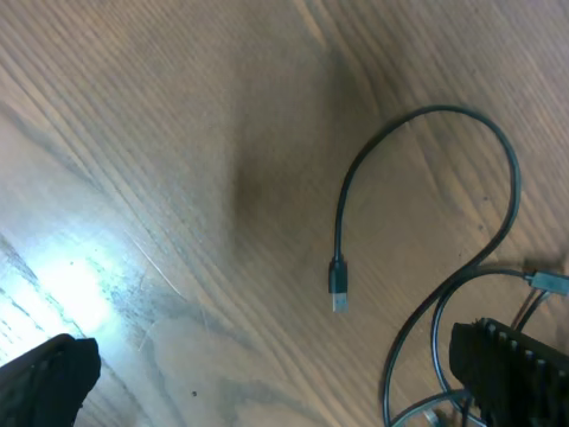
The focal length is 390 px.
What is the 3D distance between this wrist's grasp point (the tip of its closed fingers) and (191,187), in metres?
0.19

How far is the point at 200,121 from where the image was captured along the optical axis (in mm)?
268

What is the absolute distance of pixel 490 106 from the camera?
12.61 inches

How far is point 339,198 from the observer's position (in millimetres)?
290

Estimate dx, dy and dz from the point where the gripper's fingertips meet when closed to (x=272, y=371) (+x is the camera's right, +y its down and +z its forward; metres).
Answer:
(-0.006, 0.082, 0.184)

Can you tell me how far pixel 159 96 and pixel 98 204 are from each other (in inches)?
3.30

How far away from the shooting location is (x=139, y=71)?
0.26m

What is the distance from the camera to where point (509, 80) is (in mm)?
324

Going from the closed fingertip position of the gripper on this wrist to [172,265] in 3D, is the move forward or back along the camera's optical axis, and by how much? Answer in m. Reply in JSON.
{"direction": "forward", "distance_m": 0.169}

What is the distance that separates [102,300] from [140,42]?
0.18 metres

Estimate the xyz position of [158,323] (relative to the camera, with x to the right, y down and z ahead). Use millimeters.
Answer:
(-87, 76, 262)

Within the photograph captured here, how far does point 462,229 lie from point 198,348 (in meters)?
0.23

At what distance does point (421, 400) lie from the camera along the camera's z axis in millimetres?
305

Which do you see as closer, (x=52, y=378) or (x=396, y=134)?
(x=52, y=378)

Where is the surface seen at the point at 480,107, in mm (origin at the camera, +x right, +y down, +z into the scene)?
(161, -87, 318)

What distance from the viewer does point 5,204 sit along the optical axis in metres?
0.24

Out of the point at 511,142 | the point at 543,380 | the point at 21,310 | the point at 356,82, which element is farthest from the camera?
the point at 511,142

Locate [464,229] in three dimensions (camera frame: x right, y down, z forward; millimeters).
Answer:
(146, 13, 314)

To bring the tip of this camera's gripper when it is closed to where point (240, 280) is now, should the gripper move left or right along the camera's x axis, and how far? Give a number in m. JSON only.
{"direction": "left", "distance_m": 0.029}

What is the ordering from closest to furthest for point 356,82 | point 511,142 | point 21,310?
point 21,310 < point 356,82 < point 511,142

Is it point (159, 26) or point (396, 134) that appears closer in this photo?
point (159, 26)

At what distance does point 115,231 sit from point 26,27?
144 mm

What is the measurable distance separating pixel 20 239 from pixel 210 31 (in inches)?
7.44

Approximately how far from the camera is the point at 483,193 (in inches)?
12.53

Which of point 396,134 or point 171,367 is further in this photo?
point 396,134

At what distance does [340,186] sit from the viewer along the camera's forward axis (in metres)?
0.29

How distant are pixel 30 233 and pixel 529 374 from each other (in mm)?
273
